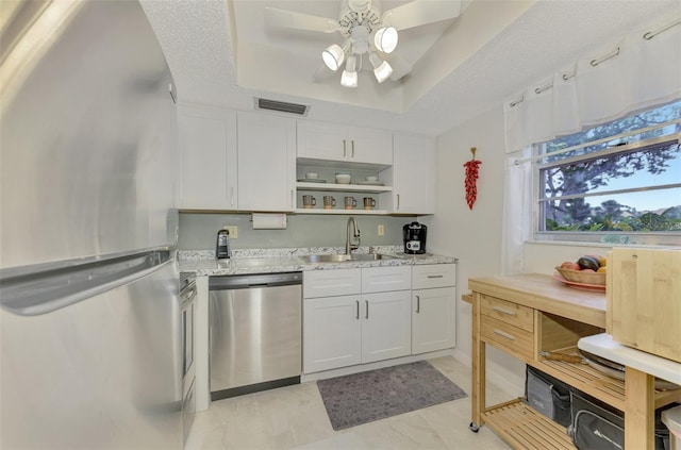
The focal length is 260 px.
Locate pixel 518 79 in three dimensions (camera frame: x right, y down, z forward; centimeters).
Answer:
(119, -97, 175)

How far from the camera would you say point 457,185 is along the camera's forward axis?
2.55 m

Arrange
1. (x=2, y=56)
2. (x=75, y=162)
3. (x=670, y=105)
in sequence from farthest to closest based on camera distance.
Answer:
1. (x=670, y=105)
2. (x=75, y=162)
3. (x=2, y=56)

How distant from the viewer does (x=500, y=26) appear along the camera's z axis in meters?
1.34

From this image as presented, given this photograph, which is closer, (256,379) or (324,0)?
(324,0)

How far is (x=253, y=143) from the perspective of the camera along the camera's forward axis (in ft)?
7.45

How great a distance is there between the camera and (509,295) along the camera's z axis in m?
1.33

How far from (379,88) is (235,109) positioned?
123cm

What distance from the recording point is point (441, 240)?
275cm

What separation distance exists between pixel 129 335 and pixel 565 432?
76.6 inches

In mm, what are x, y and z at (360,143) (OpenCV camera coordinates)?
(194, -807, 2592)

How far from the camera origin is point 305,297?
207 cm

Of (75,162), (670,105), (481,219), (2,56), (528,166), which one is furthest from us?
(481,219)

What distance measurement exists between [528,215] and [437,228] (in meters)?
0.98

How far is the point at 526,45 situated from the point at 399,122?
3.84 feet

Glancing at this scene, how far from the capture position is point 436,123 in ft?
8.29

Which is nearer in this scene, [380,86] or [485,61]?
[485,61]

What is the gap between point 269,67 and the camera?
1.93 m

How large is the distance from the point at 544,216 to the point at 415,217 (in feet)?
4.47

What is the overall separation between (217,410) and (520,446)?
180cm

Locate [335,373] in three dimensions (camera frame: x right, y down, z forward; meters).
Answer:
(-0.04, 1.24, 2.18)

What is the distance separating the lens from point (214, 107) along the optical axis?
2160 mm

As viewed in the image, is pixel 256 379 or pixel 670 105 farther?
pixel 256 379
